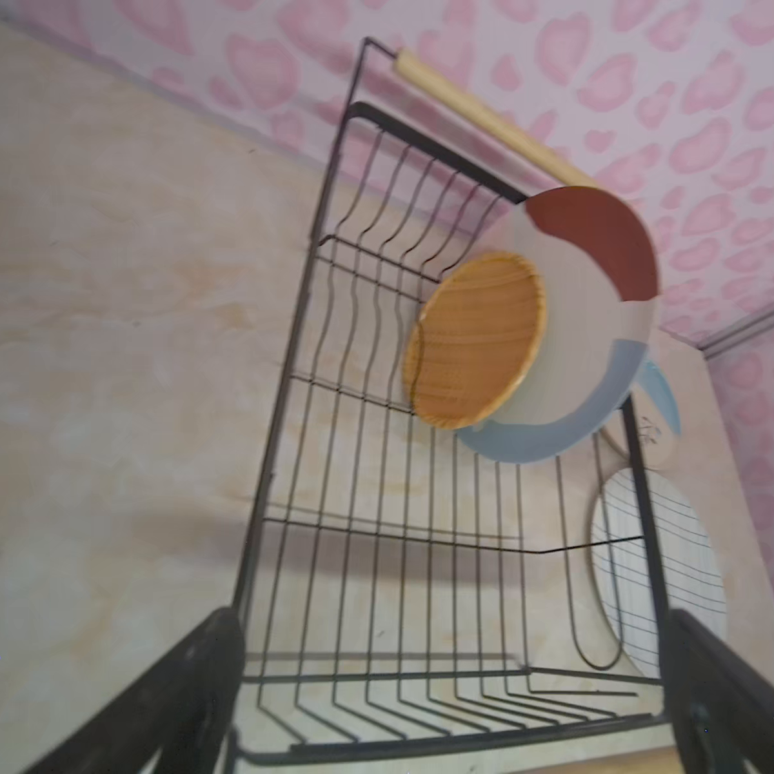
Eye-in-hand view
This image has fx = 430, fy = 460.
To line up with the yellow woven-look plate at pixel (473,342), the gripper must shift right.
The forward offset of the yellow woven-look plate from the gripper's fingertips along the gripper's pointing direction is 36.0 centimetres.
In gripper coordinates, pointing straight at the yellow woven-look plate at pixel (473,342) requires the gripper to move down.
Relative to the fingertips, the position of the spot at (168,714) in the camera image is lower.
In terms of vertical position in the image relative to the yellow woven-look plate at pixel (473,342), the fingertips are further down.
